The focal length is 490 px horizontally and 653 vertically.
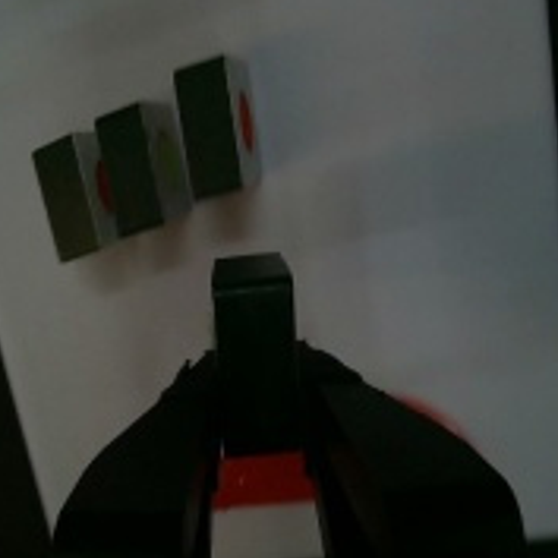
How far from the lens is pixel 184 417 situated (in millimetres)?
99

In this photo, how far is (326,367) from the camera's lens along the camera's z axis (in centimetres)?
12.5

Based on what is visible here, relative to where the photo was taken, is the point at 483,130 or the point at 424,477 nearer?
the point at 424,477

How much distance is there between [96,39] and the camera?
0.227 metres

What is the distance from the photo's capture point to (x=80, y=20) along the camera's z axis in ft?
0.743

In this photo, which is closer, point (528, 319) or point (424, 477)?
point (424, 477)

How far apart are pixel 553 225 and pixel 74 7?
0.737 ft

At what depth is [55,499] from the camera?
28.1 cm

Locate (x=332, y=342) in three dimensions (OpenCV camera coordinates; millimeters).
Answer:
(25, 23, 240)

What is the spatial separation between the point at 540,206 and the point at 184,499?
195 millimetres

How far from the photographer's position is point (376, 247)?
22.8cm

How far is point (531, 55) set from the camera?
0.208m

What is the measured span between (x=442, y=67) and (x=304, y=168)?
64 mm

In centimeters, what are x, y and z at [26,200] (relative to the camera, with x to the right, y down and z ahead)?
(-13.2, -3.1, 24.7)

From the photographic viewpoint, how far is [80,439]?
26.9 centimetres

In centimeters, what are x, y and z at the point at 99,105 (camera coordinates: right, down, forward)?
(-8.6, -6.2, 23.3)

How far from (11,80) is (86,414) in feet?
0.448

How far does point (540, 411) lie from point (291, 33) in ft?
0.556

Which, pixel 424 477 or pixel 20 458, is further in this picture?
pixel 20 458

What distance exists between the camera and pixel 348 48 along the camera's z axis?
0.702 feet

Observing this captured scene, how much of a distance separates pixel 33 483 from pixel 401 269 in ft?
0.759
